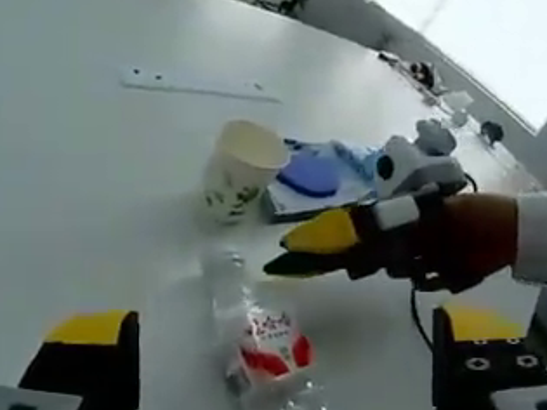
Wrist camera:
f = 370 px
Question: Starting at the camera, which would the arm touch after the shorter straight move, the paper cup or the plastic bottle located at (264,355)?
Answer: the plastic bottle

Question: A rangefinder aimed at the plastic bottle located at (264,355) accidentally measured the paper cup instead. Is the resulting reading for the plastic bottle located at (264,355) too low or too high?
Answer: too high

